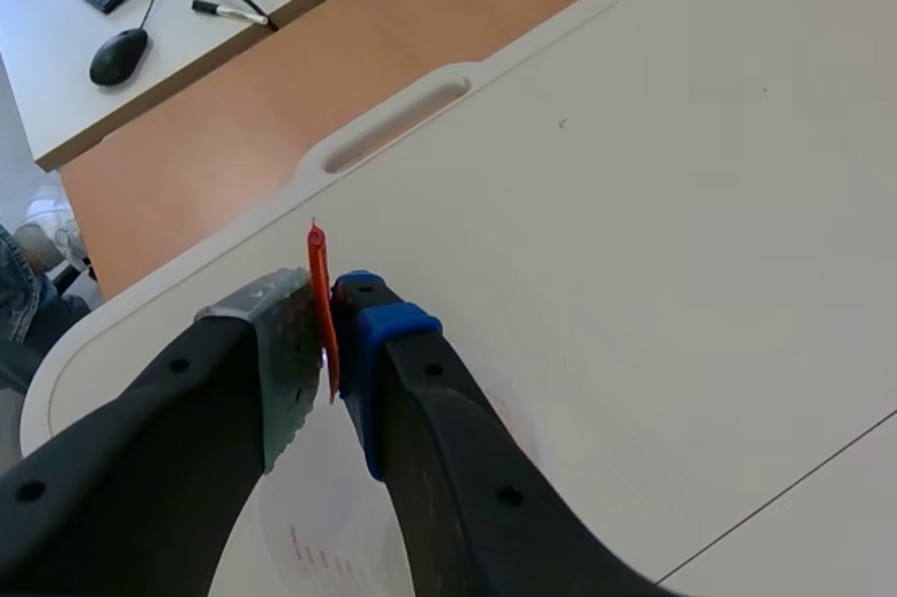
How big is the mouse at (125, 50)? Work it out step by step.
Real size ≈ 9.7 cm
Edges: (94, 83), (144, 32)
Size in pixels = √((144 − 94)² + (83 − 32)²) = 71 px
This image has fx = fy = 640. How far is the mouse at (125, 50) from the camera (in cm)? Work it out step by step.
Depth = focal length × real size / size in pixels = 640 × 9.7 / 71 = 87.4 cm
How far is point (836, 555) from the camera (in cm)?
22.4
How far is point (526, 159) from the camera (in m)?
0.343
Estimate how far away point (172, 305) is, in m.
0.353
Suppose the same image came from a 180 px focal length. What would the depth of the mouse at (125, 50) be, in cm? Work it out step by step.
Depth = focal length × real size / size in pixels = 180 × 9.7 / 71 = 24.6 cm
